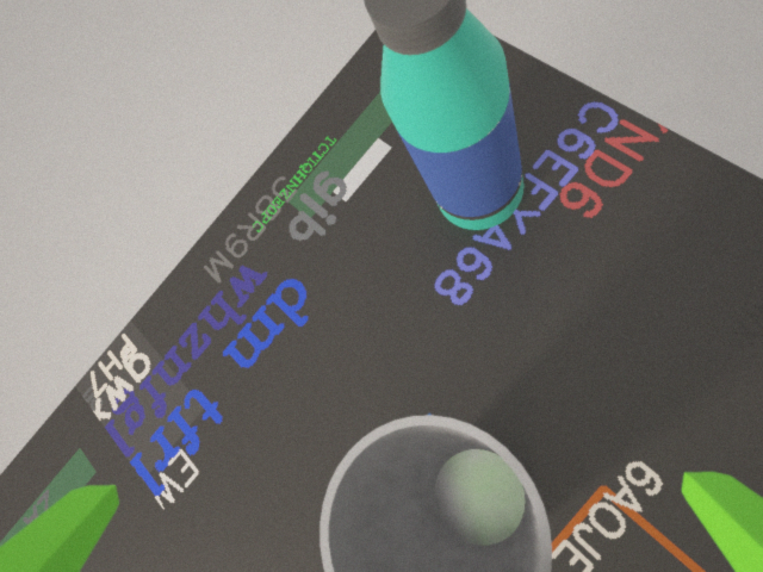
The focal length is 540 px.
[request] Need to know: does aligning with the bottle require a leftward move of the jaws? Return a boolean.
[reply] False
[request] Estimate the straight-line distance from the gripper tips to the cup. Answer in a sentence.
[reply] The cup sits 19.0cm from the gripper's fingertips.
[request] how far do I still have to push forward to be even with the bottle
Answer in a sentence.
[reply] The approach-axis offset between the TCP and the bottle is 12.7cm.
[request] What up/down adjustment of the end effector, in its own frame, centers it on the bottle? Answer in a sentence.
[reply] Seen from the wrist camera, the bottle sits off the gripper axis vertically, at 6.2cm up.
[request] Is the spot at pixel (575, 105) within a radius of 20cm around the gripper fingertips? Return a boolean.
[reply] False
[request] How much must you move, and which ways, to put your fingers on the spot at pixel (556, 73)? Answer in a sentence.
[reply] The move that takes the tool tip to the spot at pixel (556, 73), in its own frame, is 9.3cm right, 8.3cm up and 25.4cm forward.
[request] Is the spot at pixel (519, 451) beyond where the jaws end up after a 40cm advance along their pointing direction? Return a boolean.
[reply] False
